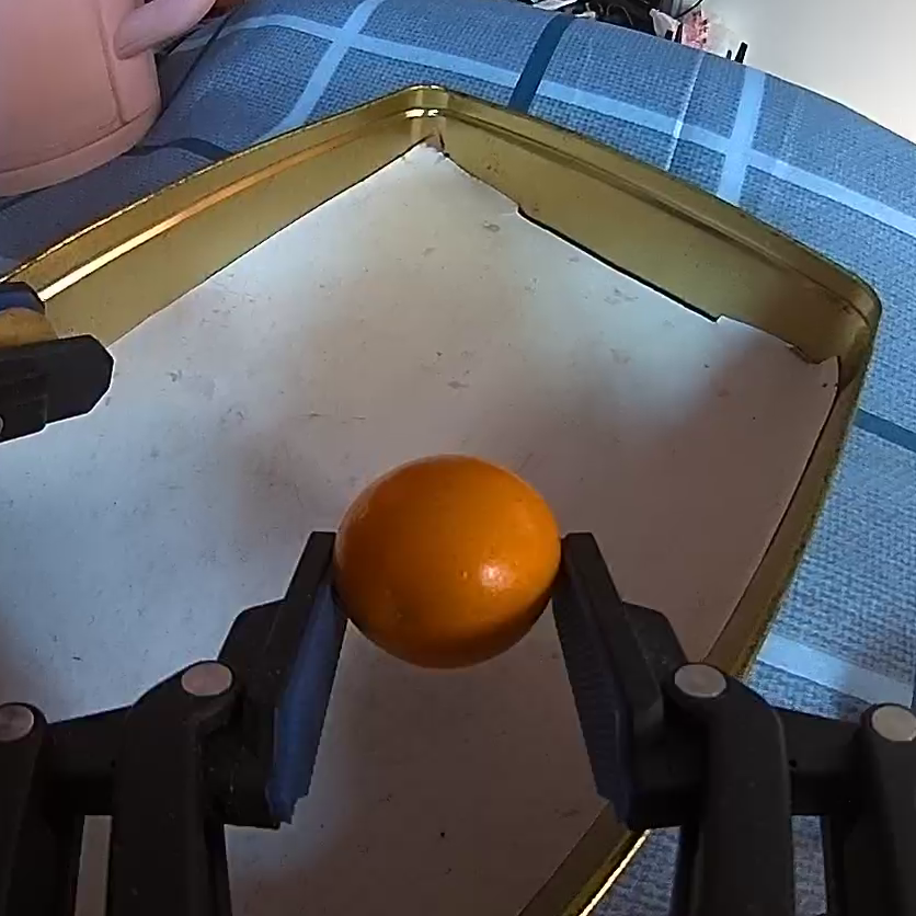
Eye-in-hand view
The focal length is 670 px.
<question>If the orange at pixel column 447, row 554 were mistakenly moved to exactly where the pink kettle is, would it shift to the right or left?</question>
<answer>left</answer>
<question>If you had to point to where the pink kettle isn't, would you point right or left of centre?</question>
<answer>right</answer>
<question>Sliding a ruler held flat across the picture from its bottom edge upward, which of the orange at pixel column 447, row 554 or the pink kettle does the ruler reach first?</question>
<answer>the orange</answer>
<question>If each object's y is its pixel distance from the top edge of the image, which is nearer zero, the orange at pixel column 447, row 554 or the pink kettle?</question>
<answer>the pink kettle</answer>
